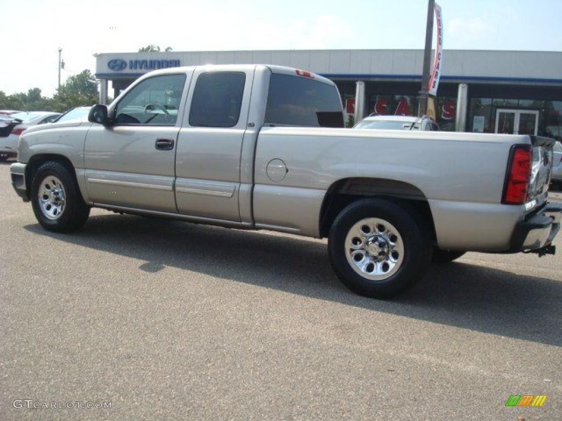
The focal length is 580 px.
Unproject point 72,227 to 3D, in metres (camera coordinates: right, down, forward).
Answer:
(-2.49, 0.20, 6.88)

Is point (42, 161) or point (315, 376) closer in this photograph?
point (315, 376)

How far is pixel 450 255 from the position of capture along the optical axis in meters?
6.17

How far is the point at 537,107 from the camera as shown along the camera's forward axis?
79.0 ft

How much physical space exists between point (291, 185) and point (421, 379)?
90.4 inches

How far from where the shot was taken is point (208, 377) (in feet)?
10.9

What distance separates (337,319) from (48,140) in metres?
4.40

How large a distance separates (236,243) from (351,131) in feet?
8.45

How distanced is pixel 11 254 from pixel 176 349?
3052mm

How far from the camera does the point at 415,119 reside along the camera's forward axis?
10844 mm

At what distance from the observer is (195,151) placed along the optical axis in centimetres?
571

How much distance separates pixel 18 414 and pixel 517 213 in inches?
141

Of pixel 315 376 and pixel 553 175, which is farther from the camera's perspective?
pixel 553 175

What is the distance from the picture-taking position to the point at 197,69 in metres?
6.05

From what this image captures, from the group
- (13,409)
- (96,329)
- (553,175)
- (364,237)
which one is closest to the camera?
(13,409)

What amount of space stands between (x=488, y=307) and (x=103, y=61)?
28705mm

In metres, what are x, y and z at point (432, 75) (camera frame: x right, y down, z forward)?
(4.75, -4.23, 18.09)

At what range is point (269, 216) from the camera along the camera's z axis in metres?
5.36

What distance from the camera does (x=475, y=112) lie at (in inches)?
987

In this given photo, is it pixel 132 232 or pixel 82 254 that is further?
pixel 132 232

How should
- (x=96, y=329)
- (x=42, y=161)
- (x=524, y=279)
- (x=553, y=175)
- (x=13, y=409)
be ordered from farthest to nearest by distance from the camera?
(x=553, y=175) → (x=42, y=161) → (x=524, y=279) → (x=96, y=329) → (x=13, y=409)

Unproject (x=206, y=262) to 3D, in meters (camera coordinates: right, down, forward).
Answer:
(-0.77, 0.54, 5.97)

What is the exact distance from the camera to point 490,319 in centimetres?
455
